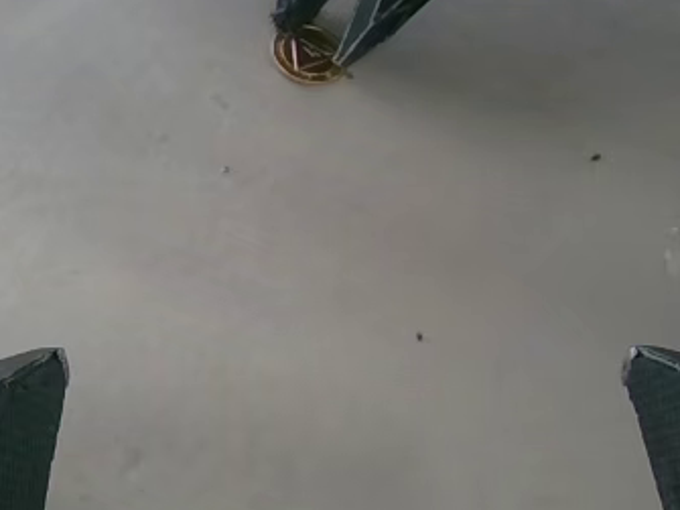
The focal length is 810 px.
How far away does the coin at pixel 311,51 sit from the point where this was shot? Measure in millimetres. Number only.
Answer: 238
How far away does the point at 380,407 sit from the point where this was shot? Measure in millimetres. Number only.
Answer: 176
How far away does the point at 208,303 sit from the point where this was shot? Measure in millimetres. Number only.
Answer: 185
